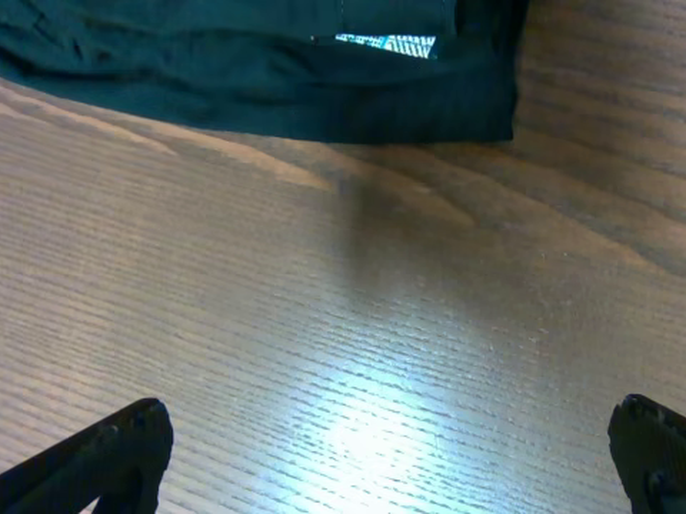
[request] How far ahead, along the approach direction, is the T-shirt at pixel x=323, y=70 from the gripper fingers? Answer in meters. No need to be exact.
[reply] Approximately 0.13 m
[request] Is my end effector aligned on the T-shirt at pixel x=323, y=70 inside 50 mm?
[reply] No
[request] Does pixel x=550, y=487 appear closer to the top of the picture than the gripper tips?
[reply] No
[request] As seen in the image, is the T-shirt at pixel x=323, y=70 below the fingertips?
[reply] No
